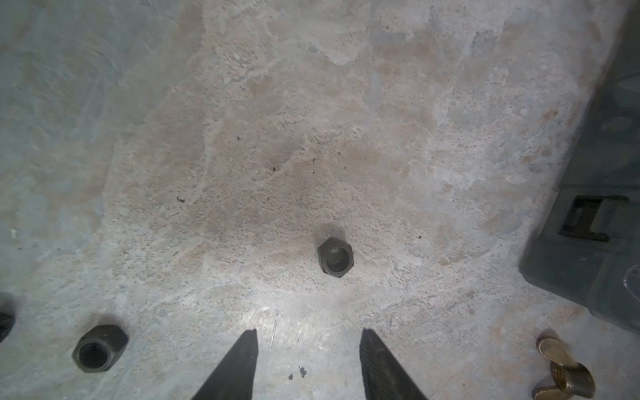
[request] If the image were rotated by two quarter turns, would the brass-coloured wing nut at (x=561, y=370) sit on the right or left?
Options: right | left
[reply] left
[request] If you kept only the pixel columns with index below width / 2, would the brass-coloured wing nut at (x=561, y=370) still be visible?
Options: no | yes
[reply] no
